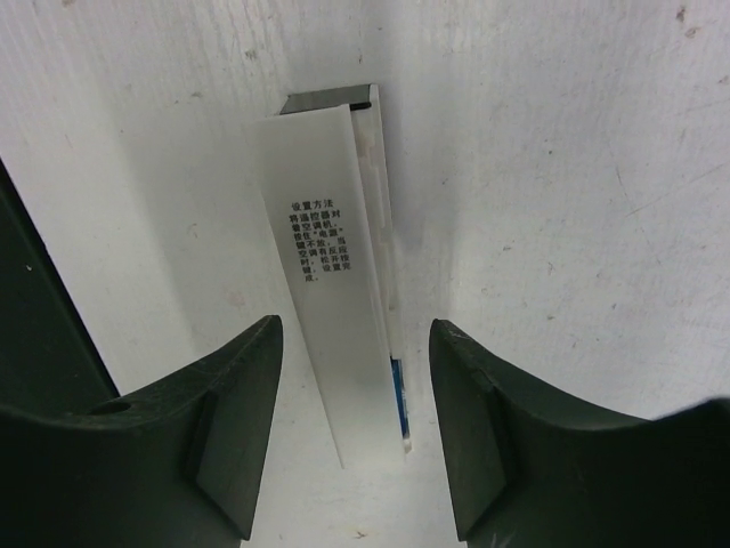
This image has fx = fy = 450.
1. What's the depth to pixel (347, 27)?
5.0 in.
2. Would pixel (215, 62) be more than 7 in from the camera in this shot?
Nope.
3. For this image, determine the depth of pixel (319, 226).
5.1 in.
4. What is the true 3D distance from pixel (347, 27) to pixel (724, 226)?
5.8 in.
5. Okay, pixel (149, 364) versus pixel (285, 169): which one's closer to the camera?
Pixel (285, 169).
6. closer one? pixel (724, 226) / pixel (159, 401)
Pixel (159, 401).
